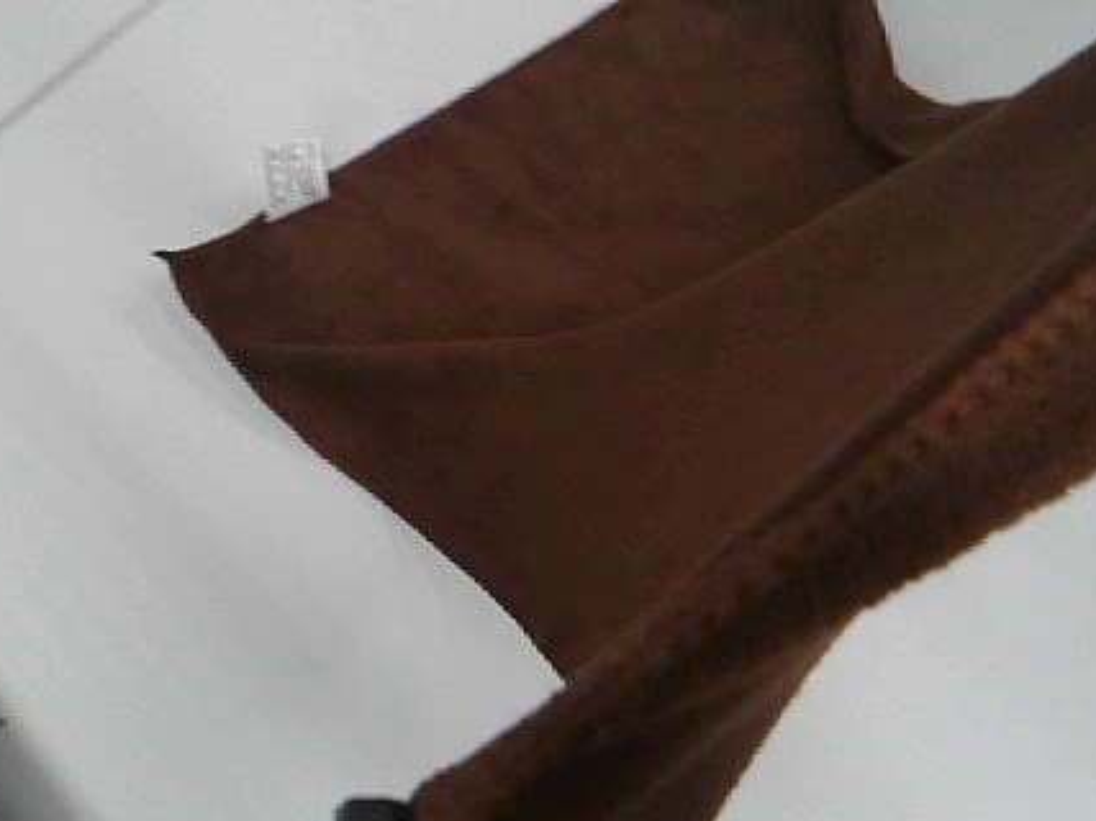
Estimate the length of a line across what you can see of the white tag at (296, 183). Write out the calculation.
Actual size ≈ 3.1 cm
Opposite edges: (296, 139), (296, 209)
Apparent size = 209 - 139 = 70 px
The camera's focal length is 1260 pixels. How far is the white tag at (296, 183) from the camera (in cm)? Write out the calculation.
Depth = focal length × actual size / apparent size = 1260 × 3.1 / 70 = 55.8 cm
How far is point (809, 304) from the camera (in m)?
0.484
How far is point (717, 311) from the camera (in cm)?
48.9
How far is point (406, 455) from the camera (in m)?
0.496
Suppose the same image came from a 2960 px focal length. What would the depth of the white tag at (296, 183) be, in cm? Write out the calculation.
Depth = focal length × actual size / apparent size = 2960 × 3.1 / 70 = 131.1 cm
